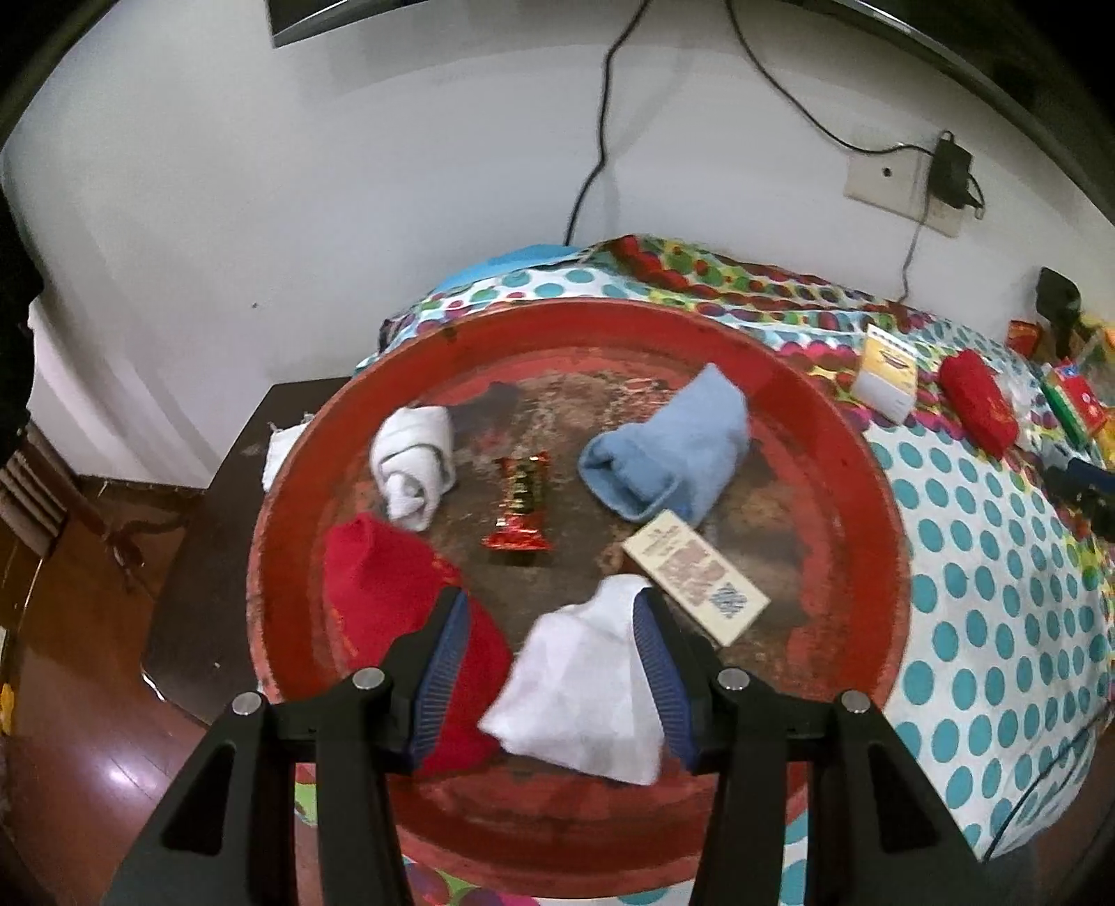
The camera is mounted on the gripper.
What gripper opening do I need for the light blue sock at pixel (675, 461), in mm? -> 54 mm
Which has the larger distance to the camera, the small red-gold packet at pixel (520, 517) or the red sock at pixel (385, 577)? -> the small red-gold packet
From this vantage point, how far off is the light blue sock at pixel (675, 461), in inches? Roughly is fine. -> 8 in
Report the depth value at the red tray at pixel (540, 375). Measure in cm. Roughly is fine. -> 29 cm
